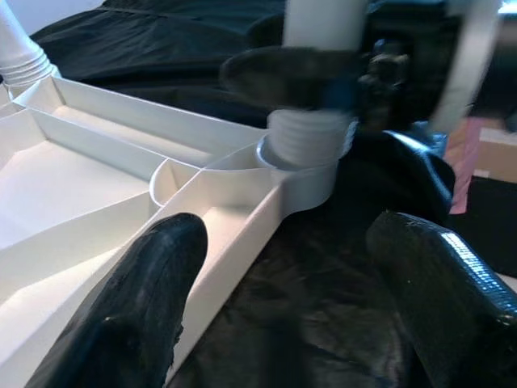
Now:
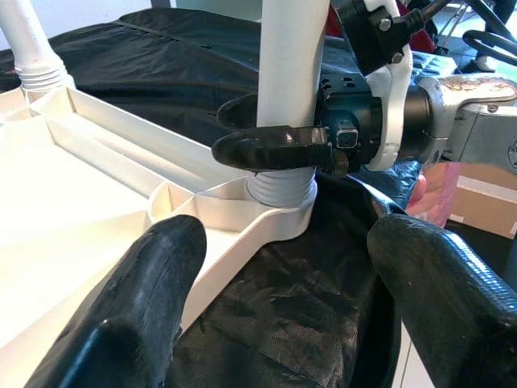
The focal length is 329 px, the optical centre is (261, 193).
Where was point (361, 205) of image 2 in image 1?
[392, 158]
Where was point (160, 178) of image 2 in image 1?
[161, 157]
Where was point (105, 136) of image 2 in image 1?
[98, 122]
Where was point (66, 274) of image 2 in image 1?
[69, 274]
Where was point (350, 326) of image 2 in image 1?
hidden
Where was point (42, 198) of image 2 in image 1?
[37, 196]
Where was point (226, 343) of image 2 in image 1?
[257, 333]
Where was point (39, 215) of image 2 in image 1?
[36, 215]
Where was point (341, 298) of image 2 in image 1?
hidden
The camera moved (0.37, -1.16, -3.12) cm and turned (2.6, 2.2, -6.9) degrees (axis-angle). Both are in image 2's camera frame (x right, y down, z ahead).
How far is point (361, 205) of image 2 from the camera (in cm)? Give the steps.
Same point in image 1: (392, 158)
Lens distortion: small
Without the rotation = (392, 158) rotated by (-2.6, -2.2, 6.9) degrees = (380, 188)
Disparity in x = 380 − 361 = 19 px
Pixels from centre = 380 − 261 = 119 px
Depth = (focal length × move right − pixels from centre × move ahead) ÷ disparity = (329 × 0.37 − 119 × (-3.12)) ÷ 19 = (121.73 − (-371.28)) ÷ 19 = 493.01 ÷ 19 = 25.9 cm
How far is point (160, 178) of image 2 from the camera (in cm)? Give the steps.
Same point in image 1: (161, 157)
Lens distortion: small
Without the rotation = (161, 157) rotated by (-2.6, -2.2, 6.9) degrees = (152, 159)
Disparity in y = 159 − 178 = -19 px
Pixels from centre = 159 − 193 = -34 px
Depth = (focal length × move down − pixels from centre × move ahead) ÷ disparity = (329 × (-1.16) − (-34) × (-3.12)) ÷ (-19) = (-381.64 − 106.08) ÷ (-19) = -487.72 ÷ (-19) = 25.7 cm
